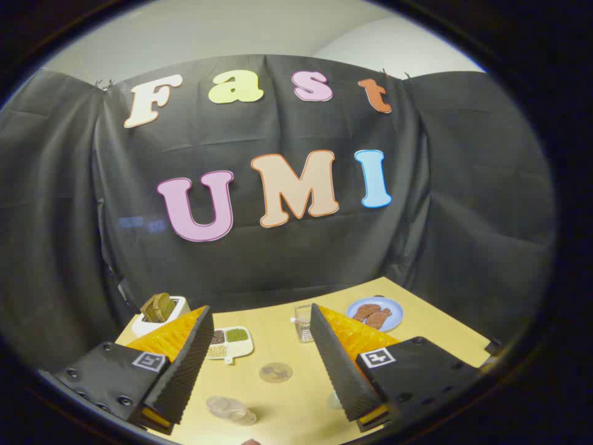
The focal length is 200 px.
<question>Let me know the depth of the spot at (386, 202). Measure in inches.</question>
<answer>~36.9 inches</answer>
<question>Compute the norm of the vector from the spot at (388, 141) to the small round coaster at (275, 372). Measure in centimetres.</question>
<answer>~119.1 centimetres</answer>
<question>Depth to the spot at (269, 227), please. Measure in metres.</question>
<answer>~0.792 metres</answer>
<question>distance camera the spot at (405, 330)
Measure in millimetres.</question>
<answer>~477 millimetres</answer>
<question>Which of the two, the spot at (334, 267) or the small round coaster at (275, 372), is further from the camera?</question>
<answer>the spot at (334, 267)</answer>
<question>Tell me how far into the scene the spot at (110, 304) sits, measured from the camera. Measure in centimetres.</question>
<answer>~53.2 centimetres</answer>
